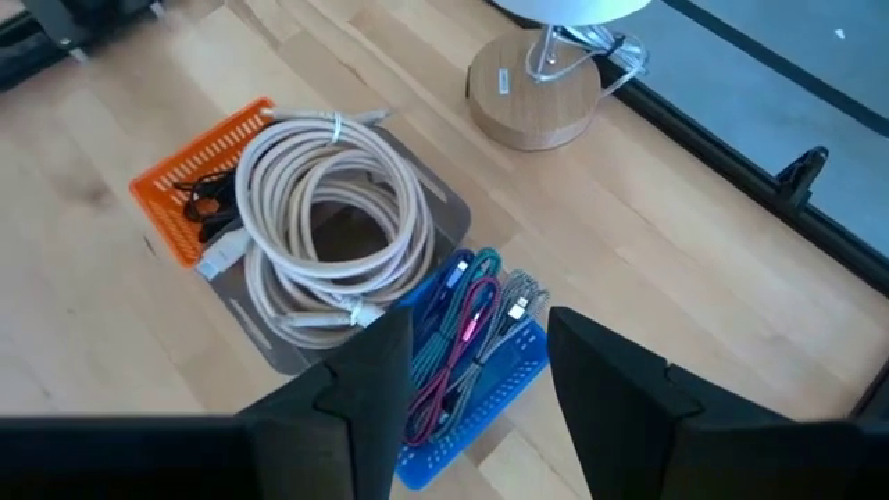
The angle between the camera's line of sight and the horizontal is 69 degrees.
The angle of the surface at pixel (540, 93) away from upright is 87 degrees.
